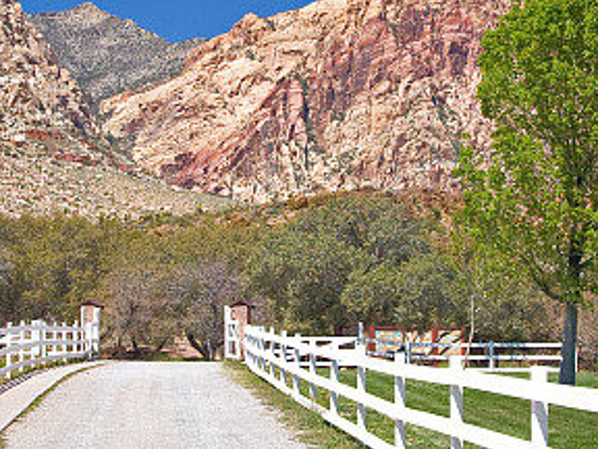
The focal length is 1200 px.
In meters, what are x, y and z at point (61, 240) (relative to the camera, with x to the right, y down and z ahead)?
(-14.94, 0.94, 76.11)

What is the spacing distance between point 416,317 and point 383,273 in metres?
2.28

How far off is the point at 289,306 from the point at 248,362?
2119 cm

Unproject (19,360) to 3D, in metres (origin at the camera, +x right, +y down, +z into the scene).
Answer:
(-7.04, 3.41, 30.75)

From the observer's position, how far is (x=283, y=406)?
21.0 m

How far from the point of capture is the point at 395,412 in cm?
1230

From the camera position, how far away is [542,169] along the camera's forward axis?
2493 centimetres

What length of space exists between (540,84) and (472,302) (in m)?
23.6

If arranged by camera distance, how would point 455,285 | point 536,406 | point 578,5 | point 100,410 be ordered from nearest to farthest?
point 536,406
point 100,410
point 578,5
point 455,285

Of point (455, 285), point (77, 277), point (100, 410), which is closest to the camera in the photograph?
point (100, 410)

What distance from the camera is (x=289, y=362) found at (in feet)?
85.5

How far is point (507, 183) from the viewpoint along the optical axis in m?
28.4

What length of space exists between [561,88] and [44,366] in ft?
62.7

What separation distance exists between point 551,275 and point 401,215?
99.4ft

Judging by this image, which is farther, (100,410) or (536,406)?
(100,410)

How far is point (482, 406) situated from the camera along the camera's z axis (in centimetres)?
2340

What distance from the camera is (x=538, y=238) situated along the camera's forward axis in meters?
25.1

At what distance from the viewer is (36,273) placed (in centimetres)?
6882

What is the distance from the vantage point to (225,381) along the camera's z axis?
2872 centimetres

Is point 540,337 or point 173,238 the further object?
point 173,238

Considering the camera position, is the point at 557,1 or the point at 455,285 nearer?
the point at 557,1

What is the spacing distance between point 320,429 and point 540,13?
39.0 ft

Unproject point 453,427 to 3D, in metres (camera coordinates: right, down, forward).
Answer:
(1.33, 1.73, 10.41)
